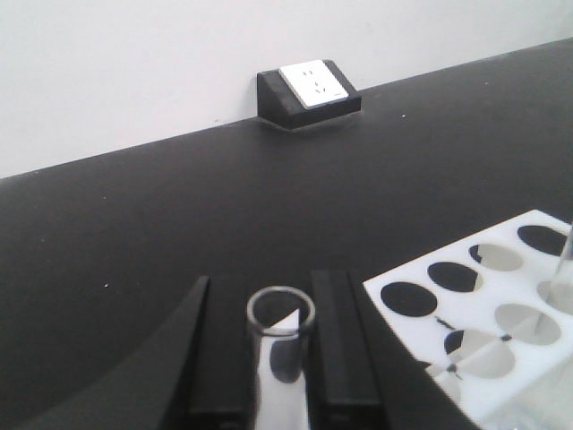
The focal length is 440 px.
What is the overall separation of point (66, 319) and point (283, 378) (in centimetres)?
27.5

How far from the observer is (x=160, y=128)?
2.062ft

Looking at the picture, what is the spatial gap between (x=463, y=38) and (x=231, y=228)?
0.79 meters

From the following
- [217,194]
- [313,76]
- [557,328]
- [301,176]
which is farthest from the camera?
[313,76]

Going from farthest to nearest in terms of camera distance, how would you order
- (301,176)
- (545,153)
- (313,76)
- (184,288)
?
(313,76), (545,153), (301,176), (184,288)

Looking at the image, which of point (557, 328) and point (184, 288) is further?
point (184, 288)

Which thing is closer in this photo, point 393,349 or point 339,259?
point 393,349

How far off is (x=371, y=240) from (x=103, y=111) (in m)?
0.39

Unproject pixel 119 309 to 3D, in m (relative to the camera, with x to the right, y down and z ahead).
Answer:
(-0.117, 0.084, 0.327)

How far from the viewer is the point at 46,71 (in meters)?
0.52

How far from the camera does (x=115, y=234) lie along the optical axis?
418mm

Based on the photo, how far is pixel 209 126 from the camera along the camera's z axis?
67.4cm

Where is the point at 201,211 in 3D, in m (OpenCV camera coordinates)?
(-0.078, 0.017, 0.452)

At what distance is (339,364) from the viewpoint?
0.273 ft

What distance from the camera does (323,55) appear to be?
0.75 m

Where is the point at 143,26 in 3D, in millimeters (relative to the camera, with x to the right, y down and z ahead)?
(-171, -216, 564)

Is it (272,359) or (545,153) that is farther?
(545,153)

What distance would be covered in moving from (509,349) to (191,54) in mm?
557

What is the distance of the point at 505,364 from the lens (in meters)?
0.16

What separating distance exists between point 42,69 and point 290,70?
346 mm

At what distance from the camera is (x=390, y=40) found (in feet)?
2.73

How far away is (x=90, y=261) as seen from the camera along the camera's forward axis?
38.1 centimetres

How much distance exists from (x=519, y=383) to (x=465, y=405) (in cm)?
2.2
